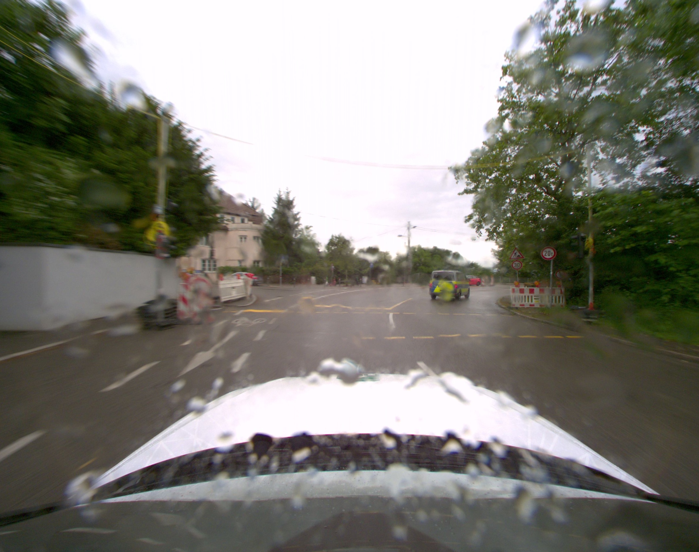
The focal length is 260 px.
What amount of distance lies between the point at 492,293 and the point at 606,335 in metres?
20.1

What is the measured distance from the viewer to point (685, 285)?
7.05 m

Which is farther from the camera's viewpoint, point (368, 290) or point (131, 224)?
point (368, 290)

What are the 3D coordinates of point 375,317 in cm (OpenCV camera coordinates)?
(76, 152, 932)

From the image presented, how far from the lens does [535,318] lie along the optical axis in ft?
32.1

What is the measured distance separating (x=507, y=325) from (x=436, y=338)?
3468 millimetres

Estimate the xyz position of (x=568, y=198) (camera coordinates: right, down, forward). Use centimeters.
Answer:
(960, -338, 1175)

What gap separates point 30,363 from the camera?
14.3 ft

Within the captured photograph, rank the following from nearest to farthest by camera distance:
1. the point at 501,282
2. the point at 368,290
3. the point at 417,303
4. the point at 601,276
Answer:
1. the point at 601,276
2. the point at 417,303
3. the point at 368,290
4. the point at 501,282

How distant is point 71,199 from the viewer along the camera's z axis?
675 cm

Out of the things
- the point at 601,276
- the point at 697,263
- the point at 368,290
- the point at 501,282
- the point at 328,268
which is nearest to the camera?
the point at 697,263

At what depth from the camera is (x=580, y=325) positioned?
7.87 m

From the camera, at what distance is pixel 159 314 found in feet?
24.6

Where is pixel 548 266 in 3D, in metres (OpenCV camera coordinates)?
(10.87, -0.44, 14.64)

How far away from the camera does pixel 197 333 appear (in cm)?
663

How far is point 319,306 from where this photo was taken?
12171mm

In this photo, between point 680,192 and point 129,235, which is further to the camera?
point 680,192

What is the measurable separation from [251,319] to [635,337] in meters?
10.6

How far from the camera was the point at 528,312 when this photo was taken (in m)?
11.5

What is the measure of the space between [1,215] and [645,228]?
1694 centimetres

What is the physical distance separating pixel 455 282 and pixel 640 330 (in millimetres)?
9310

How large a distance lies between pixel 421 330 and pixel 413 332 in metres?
0.40

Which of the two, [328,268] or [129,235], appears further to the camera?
[328,268]
